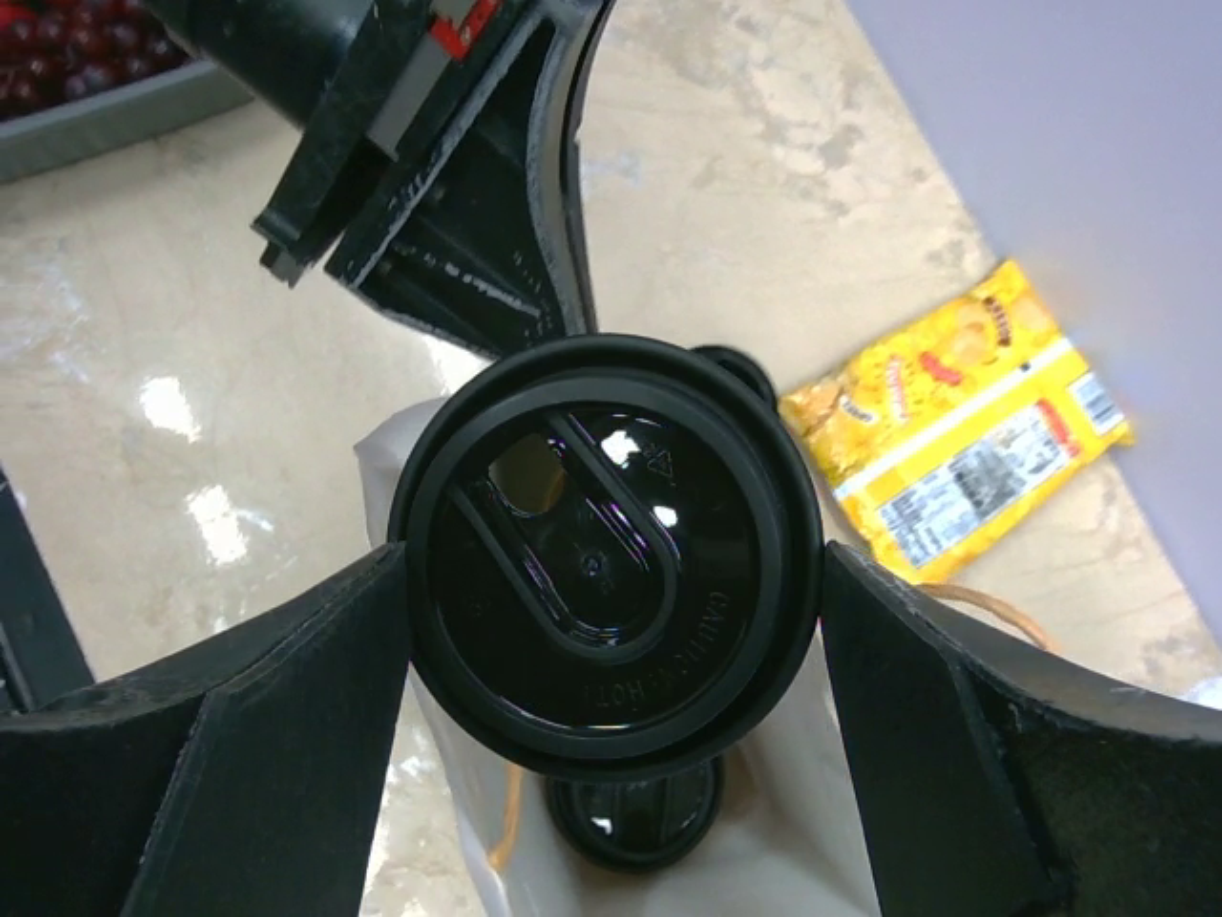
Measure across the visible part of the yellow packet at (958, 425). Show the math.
Real size ≈ 15.7 cm
Edge pixels: (896, 334), (1021, 517)
Size in the image = √((1021 - 896)² + (517 - 334)²) = 222 px
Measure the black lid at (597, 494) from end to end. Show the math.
Real size ≈ 8.1 cm
Edge pixels: (567, 341), (653, 770)
Size in the image = √((653 - 567)² + (770 - 341)²) = 438 px
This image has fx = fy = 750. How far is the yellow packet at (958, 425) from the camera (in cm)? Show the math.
Depth = focal length · real size / size in the image = 750 · 15.7 / 222 = 53.0 cm
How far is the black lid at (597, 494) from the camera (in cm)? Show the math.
Depth = focal length · real size / size in the image = 750 · 8.1 / 438 = 13.9 cm
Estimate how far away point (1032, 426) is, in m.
0.544
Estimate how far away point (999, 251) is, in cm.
59.9
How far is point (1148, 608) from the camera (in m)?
0.571
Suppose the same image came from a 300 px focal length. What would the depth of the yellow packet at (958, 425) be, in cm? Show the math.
Depth = focal length · real size / size in the image = 300 · 15.7 / 222 = 21.2 cm
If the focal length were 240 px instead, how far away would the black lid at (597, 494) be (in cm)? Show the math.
Depth = focal length · real size / size in the image = 240 · 8.1 / 438 = 4.4 cm
